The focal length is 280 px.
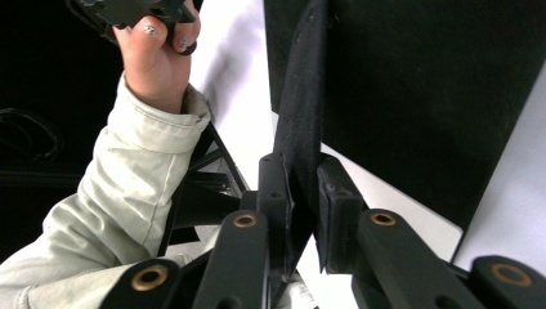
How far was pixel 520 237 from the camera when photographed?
11.5 cm

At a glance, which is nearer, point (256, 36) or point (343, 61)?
point (343, 61)

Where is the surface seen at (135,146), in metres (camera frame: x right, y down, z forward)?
(-0.165, -0.010, 0.338)

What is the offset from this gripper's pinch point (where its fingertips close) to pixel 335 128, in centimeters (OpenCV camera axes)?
(3.5, -2.5, 8.4)

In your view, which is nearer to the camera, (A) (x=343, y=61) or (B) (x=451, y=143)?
(B) (x=451, y=143)

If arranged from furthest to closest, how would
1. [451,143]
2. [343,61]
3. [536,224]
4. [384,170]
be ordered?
[343,61] → [384,170] → [451,143] → [536,224]

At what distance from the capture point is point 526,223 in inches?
4.51

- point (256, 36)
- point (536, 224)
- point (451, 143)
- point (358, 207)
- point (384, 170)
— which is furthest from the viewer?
point (256, 36)

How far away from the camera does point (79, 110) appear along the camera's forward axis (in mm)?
934

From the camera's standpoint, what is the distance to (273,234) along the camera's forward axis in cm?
7.7

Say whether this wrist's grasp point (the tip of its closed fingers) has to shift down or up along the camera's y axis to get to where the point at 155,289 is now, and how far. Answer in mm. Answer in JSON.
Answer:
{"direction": "down", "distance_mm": 19}

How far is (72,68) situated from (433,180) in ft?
3.460

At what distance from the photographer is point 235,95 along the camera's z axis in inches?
12.46

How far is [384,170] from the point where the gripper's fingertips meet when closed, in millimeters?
79

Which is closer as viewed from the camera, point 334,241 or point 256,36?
point 334,241

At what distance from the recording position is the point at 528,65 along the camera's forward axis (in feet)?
0.388

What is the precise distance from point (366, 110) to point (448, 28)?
59 millimetres

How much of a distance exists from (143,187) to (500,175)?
0.373 metres

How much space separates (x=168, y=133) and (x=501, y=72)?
0.972 ft

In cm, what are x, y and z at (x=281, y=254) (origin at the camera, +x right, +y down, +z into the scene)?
(0.2, 2.8, 7.9)

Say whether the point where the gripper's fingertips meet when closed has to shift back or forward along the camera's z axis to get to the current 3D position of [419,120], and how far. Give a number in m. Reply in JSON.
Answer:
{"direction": "forward", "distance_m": 0.040}

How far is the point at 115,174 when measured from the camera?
0.372 metres

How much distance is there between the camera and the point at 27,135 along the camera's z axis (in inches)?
35.51

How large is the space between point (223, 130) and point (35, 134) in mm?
921

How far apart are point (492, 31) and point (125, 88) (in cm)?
30.4

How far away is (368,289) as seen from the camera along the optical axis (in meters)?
0.069

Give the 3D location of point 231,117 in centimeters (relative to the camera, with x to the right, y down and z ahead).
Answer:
(-4.7, -4.2, 32.0)
